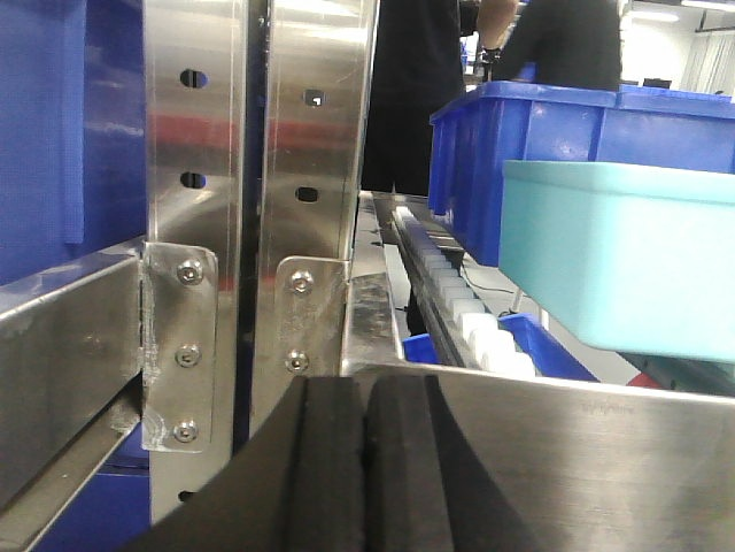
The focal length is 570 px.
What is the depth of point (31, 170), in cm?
29.6
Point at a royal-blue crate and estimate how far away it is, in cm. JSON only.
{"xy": [501, 121], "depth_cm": 53.1}
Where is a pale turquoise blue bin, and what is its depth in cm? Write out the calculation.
Location: (618, 247)
Opposite edges: (614, 350), (624, 164)
Span in pixels = sqrt((624 - 614)^2 + (350 - 164)^2) = 186 px
Real span: about 10.2 cm
Distance = focal length * real span / span in pixels = 570 * 10.2 / 186 = 31.3 cm
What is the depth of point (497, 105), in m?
0.534
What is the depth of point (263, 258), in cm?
30.8
